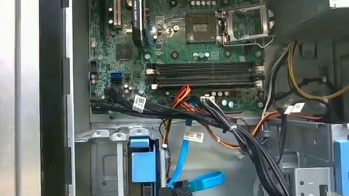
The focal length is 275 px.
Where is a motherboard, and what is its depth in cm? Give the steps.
Location: (185, 29)
Endpoints: (90, 21), (262, 21)
Size in the image = 262 - 90 = 172 px
Physical size: about 23.9 cm
Distance from the camera = focal length * physical size / size in the image = 275 * 23.9 / 172 = 38.2 cm
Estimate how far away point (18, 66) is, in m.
0.405
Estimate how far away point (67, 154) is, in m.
0.229
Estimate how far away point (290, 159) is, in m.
0.314
